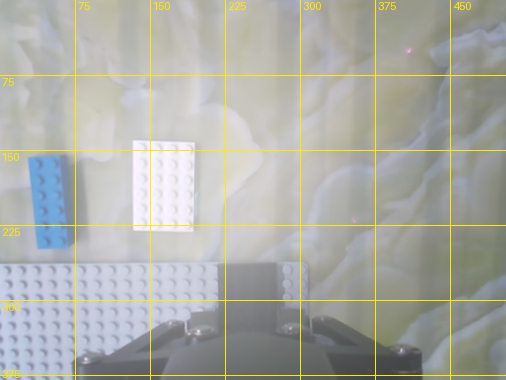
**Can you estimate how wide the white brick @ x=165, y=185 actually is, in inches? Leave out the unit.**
1.3

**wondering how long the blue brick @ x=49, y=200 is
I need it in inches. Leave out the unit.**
1.9

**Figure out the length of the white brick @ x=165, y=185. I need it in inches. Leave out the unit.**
1.9

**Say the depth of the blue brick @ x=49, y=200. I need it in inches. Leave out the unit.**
9.5

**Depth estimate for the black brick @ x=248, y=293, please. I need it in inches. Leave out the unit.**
9.5

